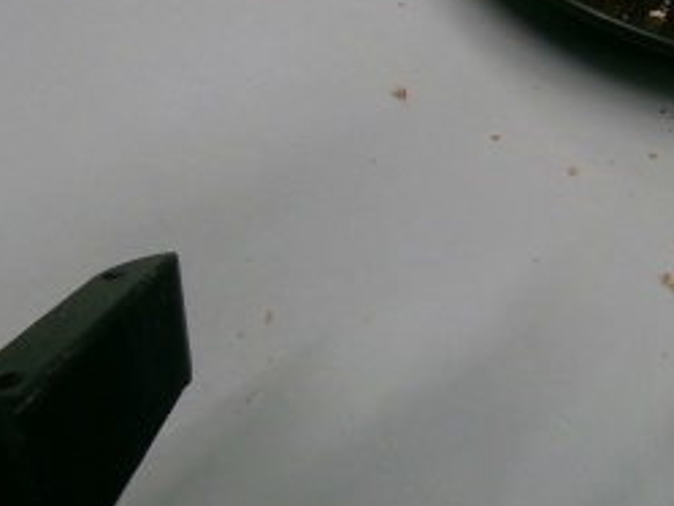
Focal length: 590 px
does pixel column 326, row 174 sit further than 0.1 metres away from the lens
Reply YES or NO.
YES
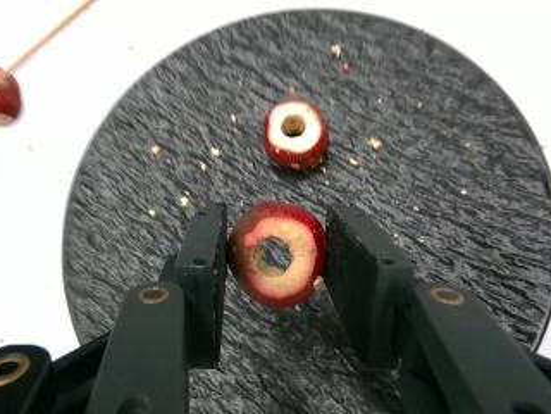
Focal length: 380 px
does pixel column 262, row 364 sit further than 0.071 metres away from the lens
Reply YES or NO.
YES
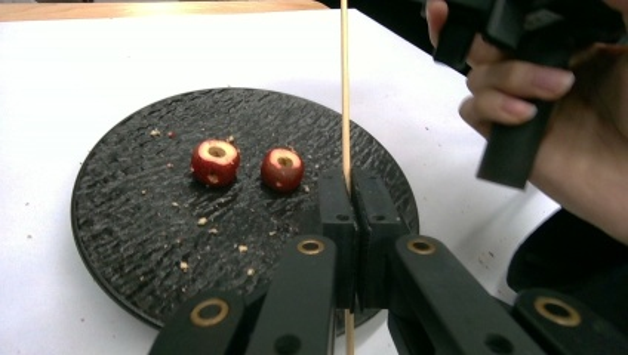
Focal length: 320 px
does pixel column 338, row 231 sit further than 0.06 metres away from the lens
Reply YES or NO.
YES
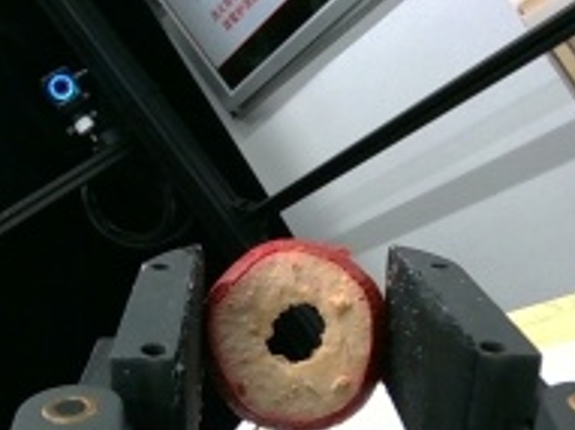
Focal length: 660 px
does pixel column 46, row 284 sit further than 2 metres away from the lens
Reply YES or NO.
NO
